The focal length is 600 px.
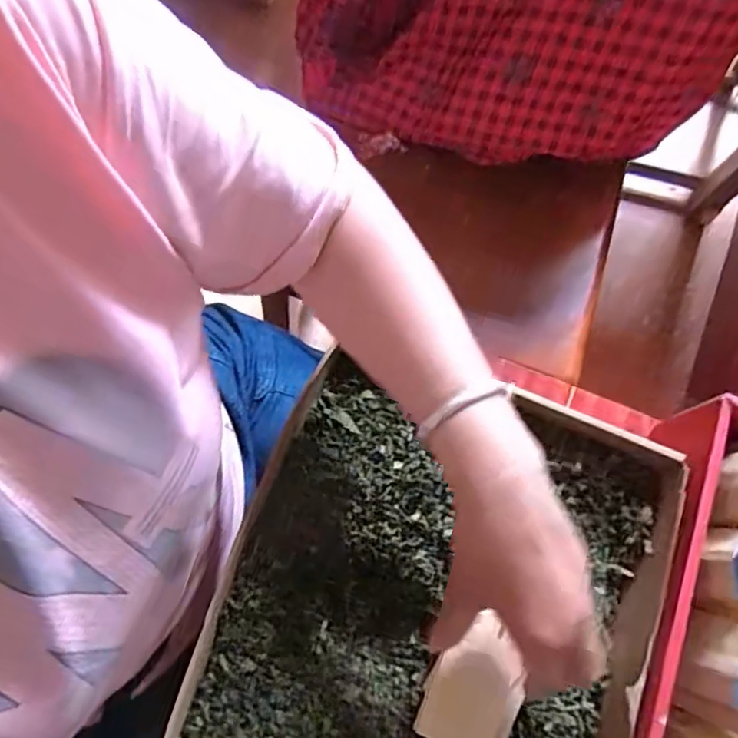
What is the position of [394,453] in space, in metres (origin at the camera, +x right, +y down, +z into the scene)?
(0.017, 0.065, 0.457)

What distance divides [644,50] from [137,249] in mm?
668

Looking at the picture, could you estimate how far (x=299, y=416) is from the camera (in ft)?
1.482

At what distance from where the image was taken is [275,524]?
423 millimetres

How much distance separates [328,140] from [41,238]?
0.633 ft

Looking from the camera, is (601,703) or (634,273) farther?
(634,273)

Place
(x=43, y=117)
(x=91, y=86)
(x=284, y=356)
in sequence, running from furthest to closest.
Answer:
(x=284, y=356)
(x=91, y=86)
(x=43, y=117)

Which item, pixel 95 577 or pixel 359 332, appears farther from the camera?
pixel 359 332

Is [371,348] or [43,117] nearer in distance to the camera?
[43,117]

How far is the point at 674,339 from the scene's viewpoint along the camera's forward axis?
1301mm

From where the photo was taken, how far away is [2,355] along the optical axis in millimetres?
204

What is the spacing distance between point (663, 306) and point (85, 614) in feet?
4.282

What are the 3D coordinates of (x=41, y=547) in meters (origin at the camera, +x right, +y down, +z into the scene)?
(-0.136, 0.074, 0.235)

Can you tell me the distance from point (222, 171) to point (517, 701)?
37.9 cm

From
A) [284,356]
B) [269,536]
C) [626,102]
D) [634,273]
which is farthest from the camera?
[634,273]

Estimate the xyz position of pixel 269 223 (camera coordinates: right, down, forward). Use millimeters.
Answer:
(-51, -73, 303)

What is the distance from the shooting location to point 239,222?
28.7 cm

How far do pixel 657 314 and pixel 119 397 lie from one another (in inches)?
50.20

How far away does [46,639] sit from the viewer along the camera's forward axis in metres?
0.248

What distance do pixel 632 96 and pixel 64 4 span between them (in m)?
0.669

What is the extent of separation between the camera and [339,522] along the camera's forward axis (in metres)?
0.437

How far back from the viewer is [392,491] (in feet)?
1.474

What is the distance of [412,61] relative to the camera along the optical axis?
0.794 metres
